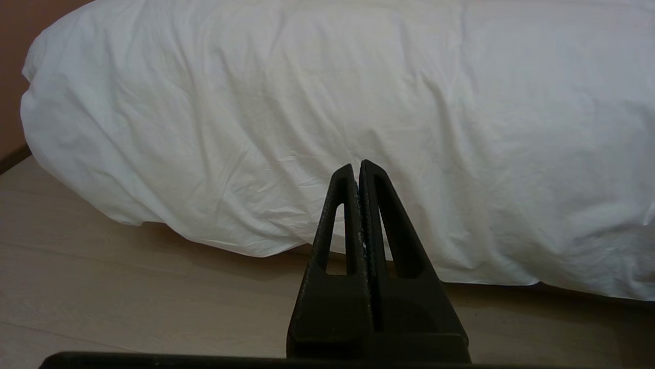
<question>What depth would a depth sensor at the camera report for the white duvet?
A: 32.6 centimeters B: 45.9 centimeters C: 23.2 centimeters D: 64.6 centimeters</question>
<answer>B</answer>
